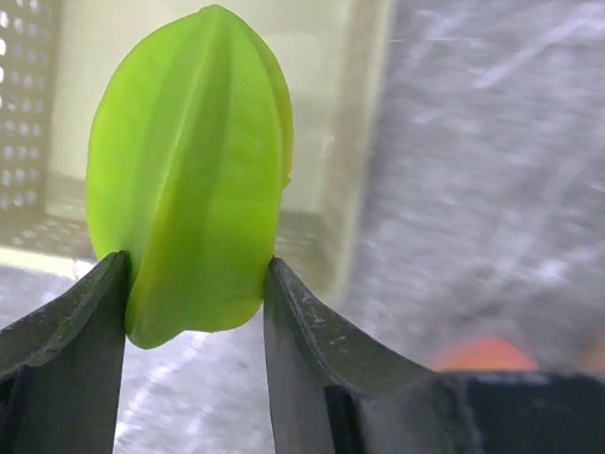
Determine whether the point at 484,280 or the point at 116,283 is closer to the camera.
the point at 116,283

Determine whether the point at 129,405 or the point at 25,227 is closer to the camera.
the point at 25,227

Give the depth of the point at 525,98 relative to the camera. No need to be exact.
14 inches

